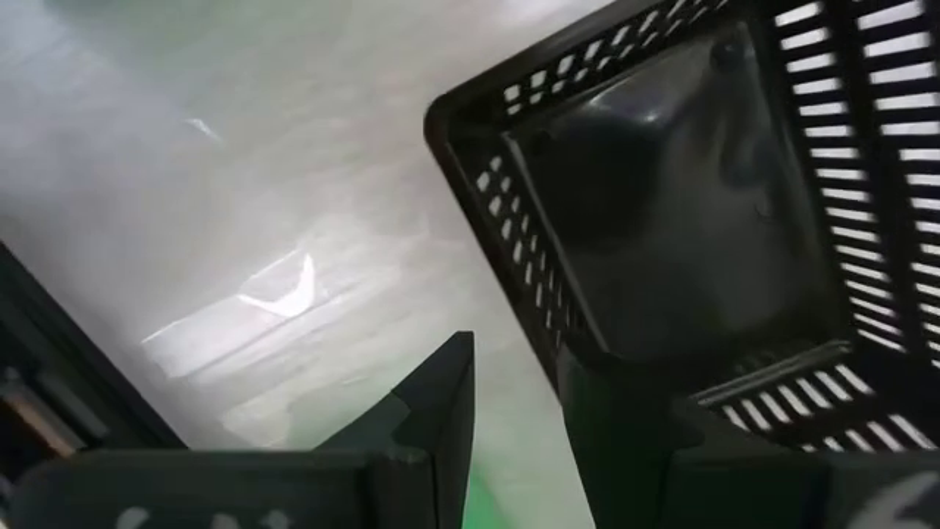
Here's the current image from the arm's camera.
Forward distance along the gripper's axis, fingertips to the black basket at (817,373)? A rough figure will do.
Approximately 7 cm.
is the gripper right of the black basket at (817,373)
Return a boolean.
False
